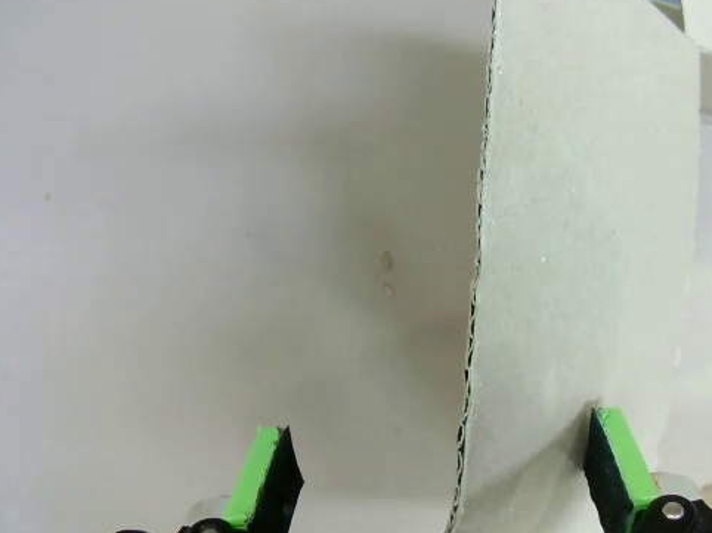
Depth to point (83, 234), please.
27 centimeters
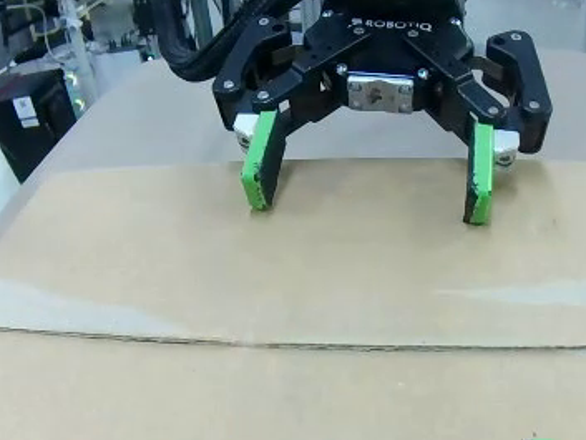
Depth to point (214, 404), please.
17 centimeters
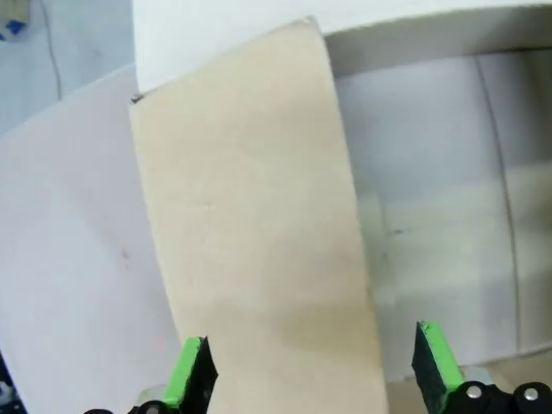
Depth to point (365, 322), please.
14 centimeters
